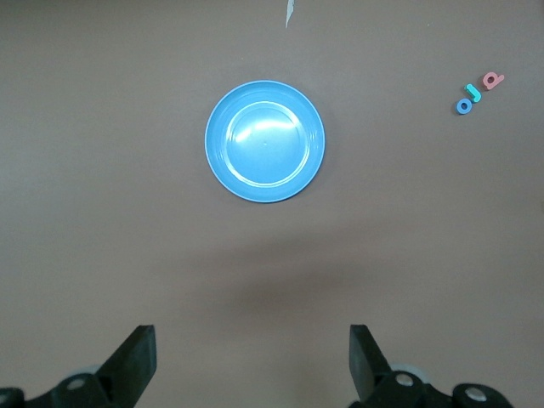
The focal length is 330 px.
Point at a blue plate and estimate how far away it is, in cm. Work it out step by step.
Location: (265, 132)
Opposite edges: (264, 81), (264, 201)
Span in pixels = 201 - 81 = 120 px
True span ≈ 19.7 cm
Distance from the camera = focal length * true span / span in pixels = 330 * 19.7 / 120 = 54.2 cm
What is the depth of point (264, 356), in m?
0.60
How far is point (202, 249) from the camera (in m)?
0.58
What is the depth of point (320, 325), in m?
0.60
